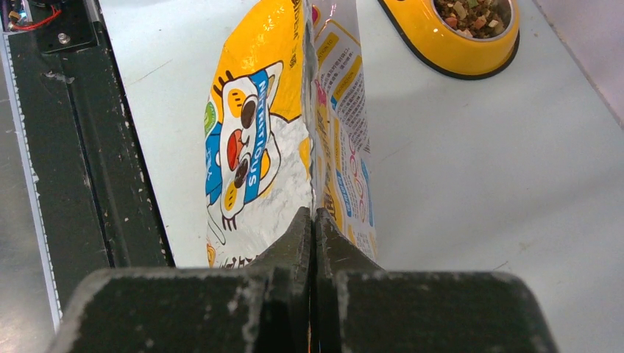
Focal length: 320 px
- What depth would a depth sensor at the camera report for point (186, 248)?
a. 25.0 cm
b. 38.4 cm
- b
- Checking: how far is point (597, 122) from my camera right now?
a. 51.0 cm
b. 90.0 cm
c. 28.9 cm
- a
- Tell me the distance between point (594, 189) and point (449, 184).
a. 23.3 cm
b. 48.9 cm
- a
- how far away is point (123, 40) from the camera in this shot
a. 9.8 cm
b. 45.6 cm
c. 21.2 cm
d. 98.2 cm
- b
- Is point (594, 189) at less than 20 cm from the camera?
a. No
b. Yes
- a
